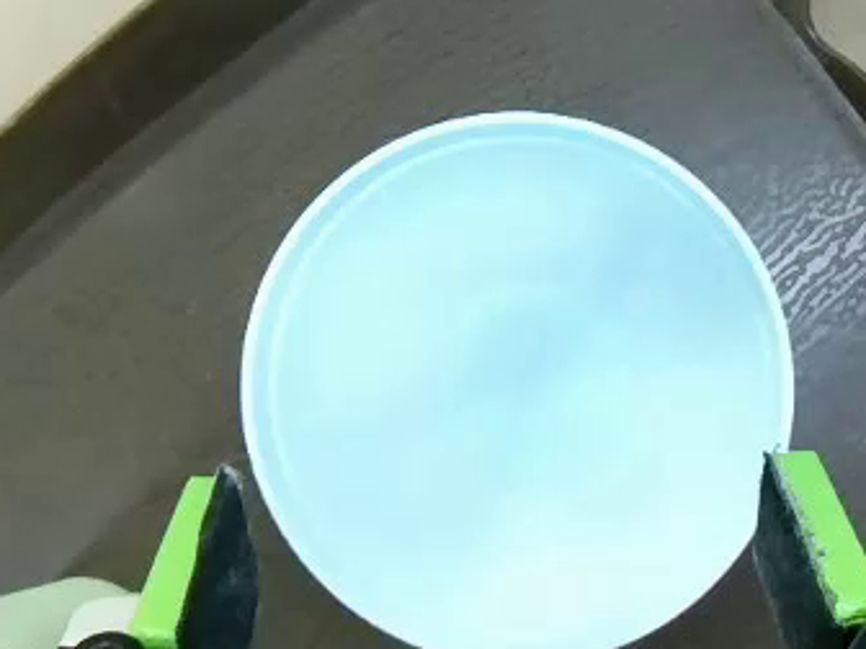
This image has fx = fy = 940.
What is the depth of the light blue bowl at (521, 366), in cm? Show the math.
Real span ≈ 11.3 cm
Edge pixels: (243, 388), (792, 388)
Apparent span = 792 − 243 = 549 px
Distance from the camera = focal length × real span ÷ apparent span = 940 × 11.3 ÷ 549 = 19.3 cm
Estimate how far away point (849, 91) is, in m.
0.242
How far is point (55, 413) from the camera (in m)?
0.246
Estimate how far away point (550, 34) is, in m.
0.250
